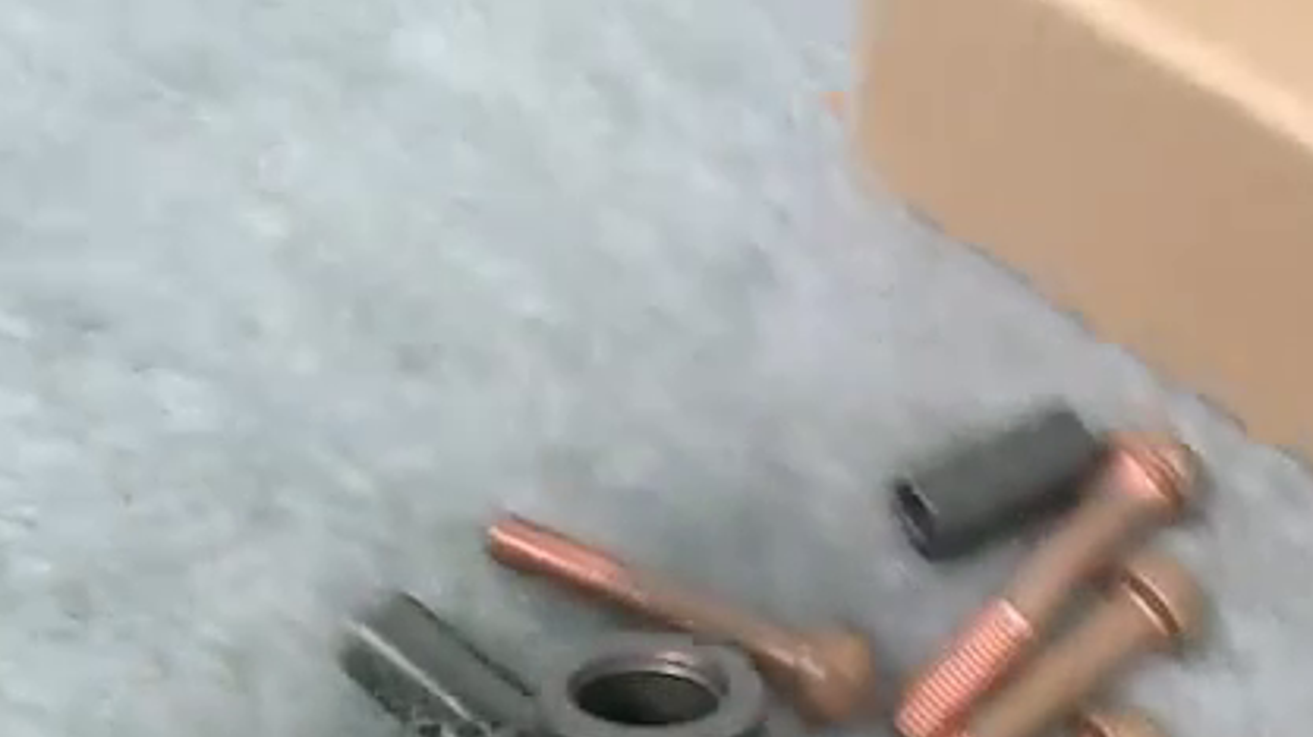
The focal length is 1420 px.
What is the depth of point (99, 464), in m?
0.274
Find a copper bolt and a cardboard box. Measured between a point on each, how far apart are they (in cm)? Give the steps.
Copper bolt: at (823, 669), depth ≈ 23.5 cm
Cardboard box: at (1179, 133), depth ≈ 22.7 cm
Difference across the image ≈ 10.3 cm
Depth difference = 23.5 - 22.7 = 0.8 cm
Total distance = √(difference across the image² + depth difference²) = √(10.3² + 0.8²) = 10.3 cm
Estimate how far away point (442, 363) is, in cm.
28.4
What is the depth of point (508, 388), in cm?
28.0
